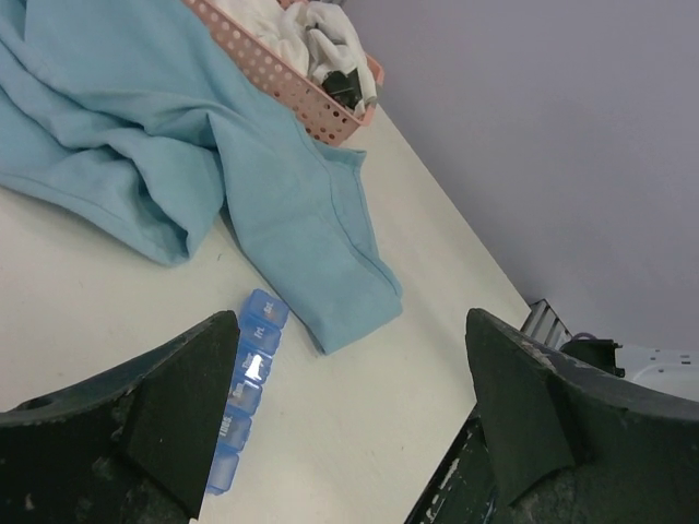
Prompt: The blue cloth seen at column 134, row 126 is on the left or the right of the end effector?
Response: It's left for the blue cloth seen at column 134, row 126.

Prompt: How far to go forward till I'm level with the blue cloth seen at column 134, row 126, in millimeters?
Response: Still 276 mm.

